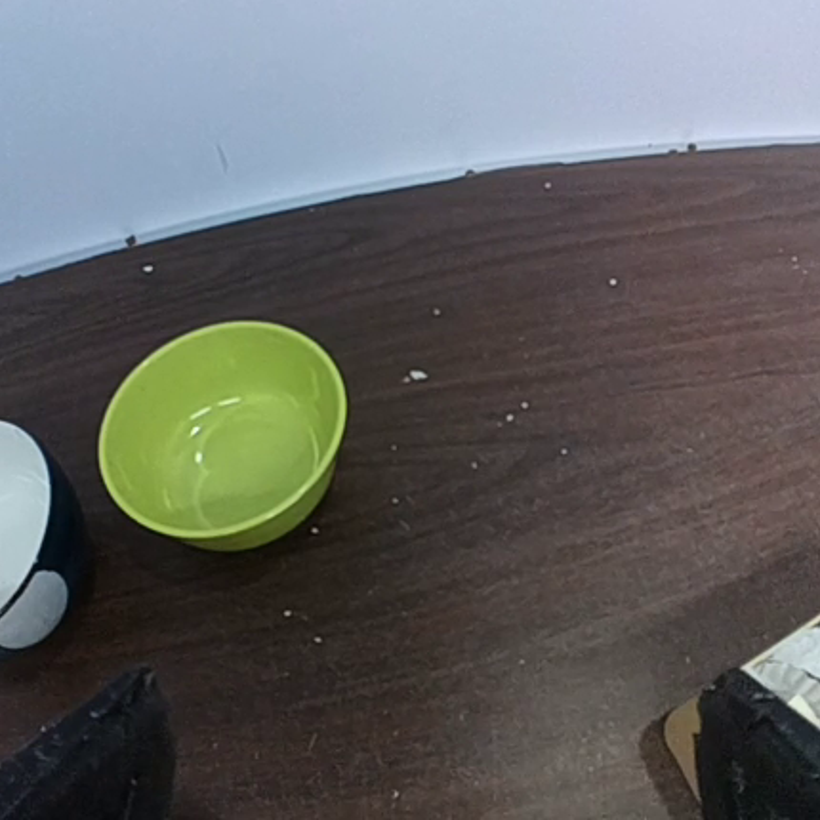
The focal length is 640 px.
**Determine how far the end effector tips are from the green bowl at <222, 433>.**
The fingertips are 24.1 centimetres from the green bowl at <222, 433>.

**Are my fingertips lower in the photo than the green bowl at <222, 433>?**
Yes.

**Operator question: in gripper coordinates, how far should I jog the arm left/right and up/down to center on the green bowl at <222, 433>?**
In the gripper's frame, pointing the fingers straight at the green bowl at <222, 433> calls for a shift of 10.6 centimetres to the left and 6.4 centimetres down.

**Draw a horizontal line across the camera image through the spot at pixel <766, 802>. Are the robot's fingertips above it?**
Yes.

